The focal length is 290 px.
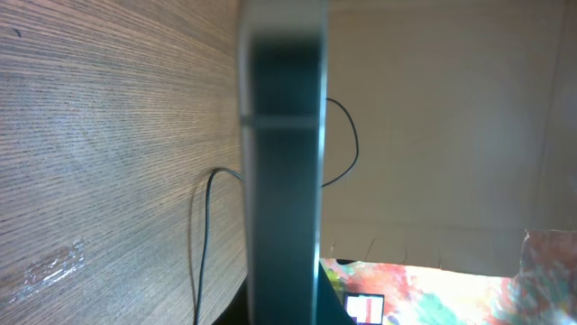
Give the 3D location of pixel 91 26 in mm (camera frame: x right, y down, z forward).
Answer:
(-115, -80, 169)

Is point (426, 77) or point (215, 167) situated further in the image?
point (426, 77)

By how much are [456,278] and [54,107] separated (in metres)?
2.654

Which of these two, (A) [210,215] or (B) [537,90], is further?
(B) [537,90]

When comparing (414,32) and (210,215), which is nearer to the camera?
(210,215)

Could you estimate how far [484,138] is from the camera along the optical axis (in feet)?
2.507

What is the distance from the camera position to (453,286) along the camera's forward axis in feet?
7.303

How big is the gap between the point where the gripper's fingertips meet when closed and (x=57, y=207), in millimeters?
138

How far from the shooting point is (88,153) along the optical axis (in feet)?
0.566

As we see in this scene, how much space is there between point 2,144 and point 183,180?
14.7cm

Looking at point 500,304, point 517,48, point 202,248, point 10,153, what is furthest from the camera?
point 500,304

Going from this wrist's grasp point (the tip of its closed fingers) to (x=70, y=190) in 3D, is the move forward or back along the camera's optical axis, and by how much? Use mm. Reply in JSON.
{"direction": "forward", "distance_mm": 67}

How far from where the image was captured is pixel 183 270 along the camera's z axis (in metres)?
0.281

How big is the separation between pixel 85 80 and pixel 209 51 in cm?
15.7

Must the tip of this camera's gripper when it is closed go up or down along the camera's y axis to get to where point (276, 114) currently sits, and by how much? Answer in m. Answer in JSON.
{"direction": "up", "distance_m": 0.042}

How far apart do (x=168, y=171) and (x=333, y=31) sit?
0.686 metres

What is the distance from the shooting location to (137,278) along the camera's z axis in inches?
8.63

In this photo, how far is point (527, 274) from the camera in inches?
83.47

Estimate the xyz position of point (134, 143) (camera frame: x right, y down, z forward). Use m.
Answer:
(-0.111, -0.015, 0.209)

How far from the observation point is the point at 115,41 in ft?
0.612

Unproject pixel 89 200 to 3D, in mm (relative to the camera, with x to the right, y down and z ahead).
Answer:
(-120, 22, 174)

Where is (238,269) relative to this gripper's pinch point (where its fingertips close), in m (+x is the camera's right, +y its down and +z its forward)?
(-0.073, 0.120, 0.330)

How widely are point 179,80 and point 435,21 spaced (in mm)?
734

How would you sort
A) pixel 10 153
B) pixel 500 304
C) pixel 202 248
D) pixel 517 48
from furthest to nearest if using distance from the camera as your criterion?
pixel 500 304 > pixel 517 48 > pixel 202 248 > pixel 10 153

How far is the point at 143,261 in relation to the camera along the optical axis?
22.5cm

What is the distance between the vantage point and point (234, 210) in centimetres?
39.6

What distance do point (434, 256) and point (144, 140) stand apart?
2.841 feet
